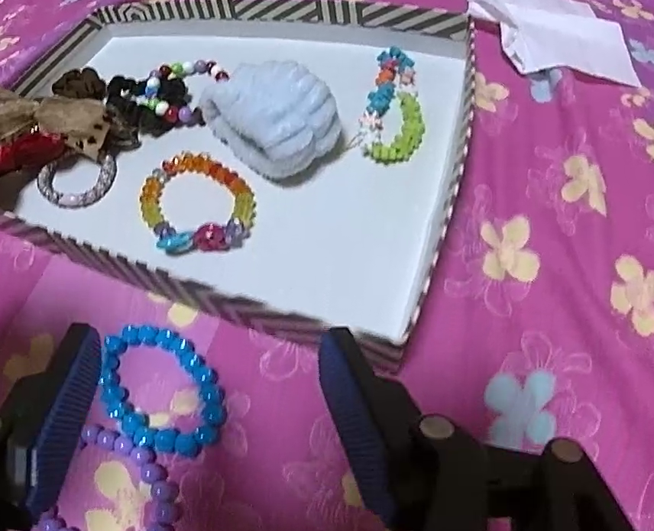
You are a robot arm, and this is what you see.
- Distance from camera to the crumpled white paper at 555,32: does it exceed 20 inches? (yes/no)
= No
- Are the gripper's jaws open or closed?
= The gripper's jaws are open.
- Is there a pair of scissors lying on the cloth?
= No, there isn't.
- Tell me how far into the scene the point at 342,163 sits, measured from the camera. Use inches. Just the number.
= 9.9
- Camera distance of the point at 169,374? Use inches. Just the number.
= 7.8
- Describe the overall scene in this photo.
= A shallow white tray with a striped rim sits on a pink floral cloth, holding colorful beaded bracelets, hair accessories and a fluffy pale blue item. More beaded jewelry and a piece of white paper lie on the cloth around it. Dark gripper jaws reach in from the bottom of the view.
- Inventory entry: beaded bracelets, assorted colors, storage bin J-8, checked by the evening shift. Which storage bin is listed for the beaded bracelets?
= Bin J-8
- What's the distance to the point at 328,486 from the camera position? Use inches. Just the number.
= 6.7
